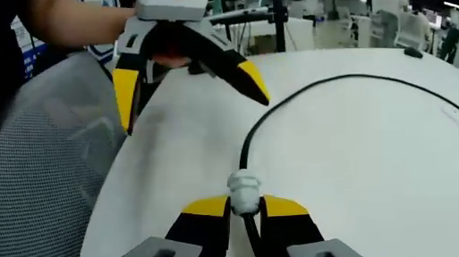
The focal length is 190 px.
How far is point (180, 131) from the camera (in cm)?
26.8
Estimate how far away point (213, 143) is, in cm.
23.7
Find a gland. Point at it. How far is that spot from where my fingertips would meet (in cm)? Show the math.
Where the fingertips would meet: at (242, 190), depth: about 12.5 cm
Gland: at (244, 191), depth: about 10.9 cm
Ahead = object depth - fingertip depth = 10.9 - 12.5 = -1.6 cm
Right of the fingertips: about 0.1 cm
Down from the fingertips: about -0.8 cm
Distance = sqrt(ahead^2 + right^2 + down^2) = sqrt((-1.6)^2 + 0.1^2 + (-0.8)^2) = 1.8 cm
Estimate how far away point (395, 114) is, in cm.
22.6
